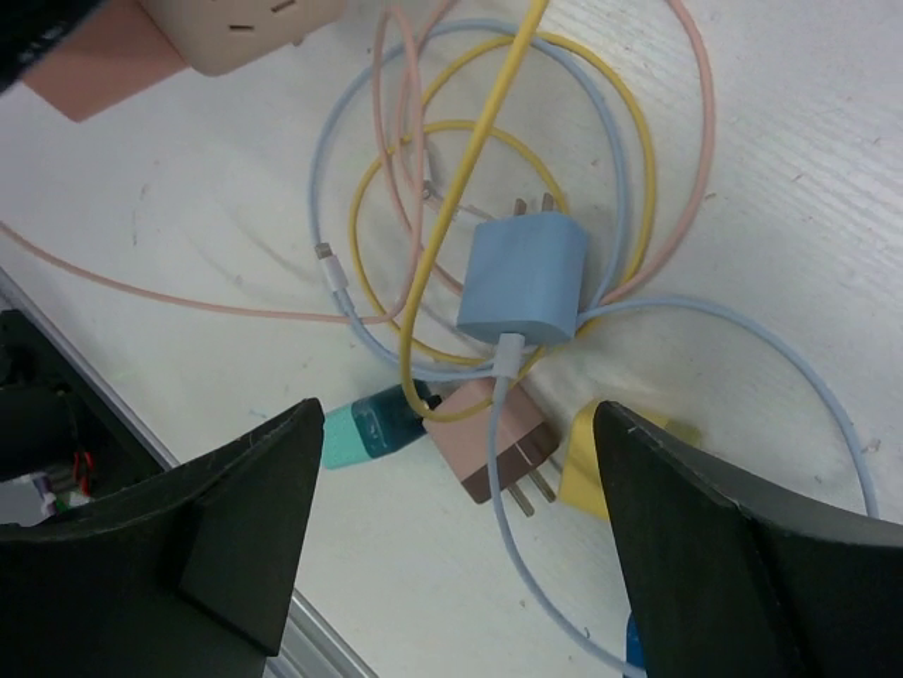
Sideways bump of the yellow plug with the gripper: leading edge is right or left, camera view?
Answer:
Right
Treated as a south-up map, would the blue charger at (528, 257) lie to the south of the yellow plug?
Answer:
Yes
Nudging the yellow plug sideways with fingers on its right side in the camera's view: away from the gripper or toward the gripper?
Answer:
Toward the gripper
